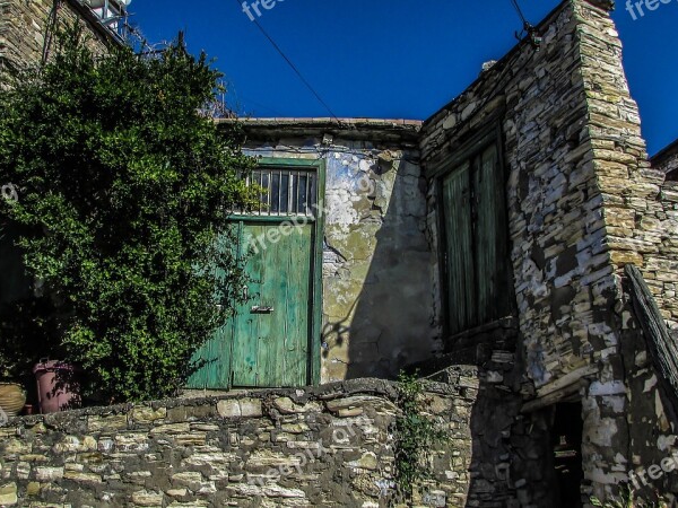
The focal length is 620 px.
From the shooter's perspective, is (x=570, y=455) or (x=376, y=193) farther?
(x=376, y=193)

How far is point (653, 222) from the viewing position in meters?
5.55

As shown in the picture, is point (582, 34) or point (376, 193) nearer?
point (582, 34)

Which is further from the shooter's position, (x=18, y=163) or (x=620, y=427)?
(x=18, y=163)

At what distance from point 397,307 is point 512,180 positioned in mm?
2319

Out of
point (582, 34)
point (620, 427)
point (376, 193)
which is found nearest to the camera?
point (620, 427)

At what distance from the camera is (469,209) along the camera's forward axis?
7.58 meters

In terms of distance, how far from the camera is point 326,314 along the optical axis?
7925mm

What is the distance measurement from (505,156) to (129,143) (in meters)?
4.04

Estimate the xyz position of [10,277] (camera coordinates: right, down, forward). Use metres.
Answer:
(-4.09, 0.29, 7.71)

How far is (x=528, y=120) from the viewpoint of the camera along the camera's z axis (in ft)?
21.4

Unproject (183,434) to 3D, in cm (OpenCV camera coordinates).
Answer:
(-134, 155, 535)

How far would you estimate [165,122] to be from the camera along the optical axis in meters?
6.73

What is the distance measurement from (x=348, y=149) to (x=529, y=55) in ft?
9.16

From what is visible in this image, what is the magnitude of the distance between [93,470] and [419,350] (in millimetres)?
4156

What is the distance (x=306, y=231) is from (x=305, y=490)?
12.5 ft

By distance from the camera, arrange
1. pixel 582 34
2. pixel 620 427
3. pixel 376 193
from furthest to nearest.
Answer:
pixel 376 193 > pixel 582 34 > pixel 620 427

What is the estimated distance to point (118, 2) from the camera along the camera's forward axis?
12826 millimetres

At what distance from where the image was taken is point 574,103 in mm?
5844

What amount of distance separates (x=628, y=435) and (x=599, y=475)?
504 millimetres

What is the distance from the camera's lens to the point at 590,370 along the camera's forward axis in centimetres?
532

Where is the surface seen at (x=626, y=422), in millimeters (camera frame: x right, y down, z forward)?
(2256, 1325, 4884)

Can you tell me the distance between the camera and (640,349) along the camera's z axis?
484 centimetres
